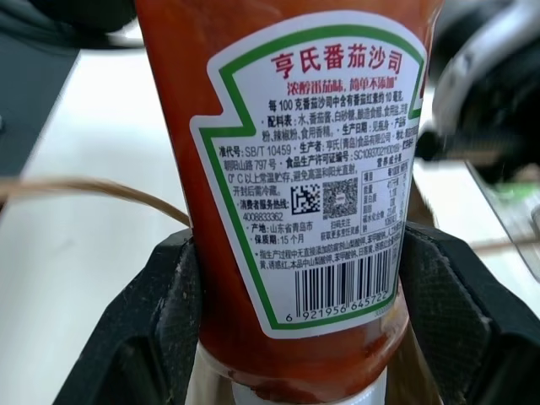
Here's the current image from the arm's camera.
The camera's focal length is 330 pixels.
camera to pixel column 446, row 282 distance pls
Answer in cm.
6.9cm
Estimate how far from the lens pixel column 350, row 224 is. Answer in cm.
6.8cm
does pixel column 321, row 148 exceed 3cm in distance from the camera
Yes
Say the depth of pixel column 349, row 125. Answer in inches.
2.4in
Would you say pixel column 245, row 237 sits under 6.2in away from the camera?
Yes
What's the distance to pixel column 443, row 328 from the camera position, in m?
0.069m
